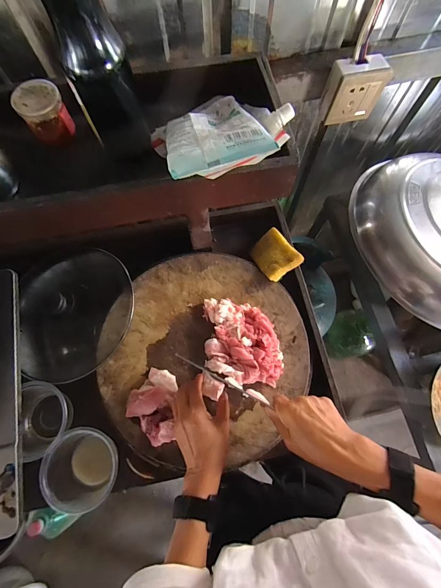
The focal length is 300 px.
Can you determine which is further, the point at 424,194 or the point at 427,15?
the point at 424,194

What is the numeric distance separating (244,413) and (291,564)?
230mm

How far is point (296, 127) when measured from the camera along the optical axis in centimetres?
63.7

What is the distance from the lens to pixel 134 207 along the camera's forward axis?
0.38 meters

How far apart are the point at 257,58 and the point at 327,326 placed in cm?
66.0

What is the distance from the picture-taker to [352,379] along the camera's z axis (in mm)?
1241

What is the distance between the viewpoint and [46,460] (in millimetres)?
455

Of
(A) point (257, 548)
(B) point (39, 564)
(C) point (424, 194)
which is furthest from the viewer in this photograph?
(B) point (39, 564)

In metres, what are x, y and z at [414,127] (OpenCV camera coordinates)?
(0.476, -0.409, 0.735)

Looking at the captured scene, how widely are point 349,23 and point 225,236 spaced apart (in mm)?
394

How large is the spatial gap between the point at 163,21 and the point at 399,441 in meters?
1.29

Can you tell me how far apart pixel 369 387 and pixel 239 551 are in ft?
3.58

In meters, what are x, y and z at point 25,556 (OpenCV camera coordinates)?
(-0.672, 0.908, 1.031)

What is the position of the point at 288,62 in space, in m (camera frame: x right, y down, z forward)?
(0.110, -0.374, 0.483)

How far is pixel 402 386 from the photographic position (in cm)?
65.6

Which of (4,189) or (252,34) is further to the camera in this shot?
(252,34)

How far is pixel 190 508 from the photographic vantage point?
345mm

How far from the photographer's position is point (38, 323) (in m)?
0.57

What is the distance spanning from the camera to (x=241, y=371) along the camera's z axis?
0.50 m

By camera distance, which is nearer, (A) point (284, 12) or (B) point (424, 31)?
(A) point (284, 12)

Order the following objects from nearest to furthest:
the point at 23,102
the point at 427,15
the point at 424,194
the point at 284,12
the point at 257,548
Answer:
the point at 257,548 < the point at 23,102 < the point at 284,12 < the point at 427,15 < the point at 424,194

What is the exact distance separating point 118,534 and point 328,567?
1277 mm

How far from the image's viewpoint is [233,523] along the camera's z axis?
0.40 meters
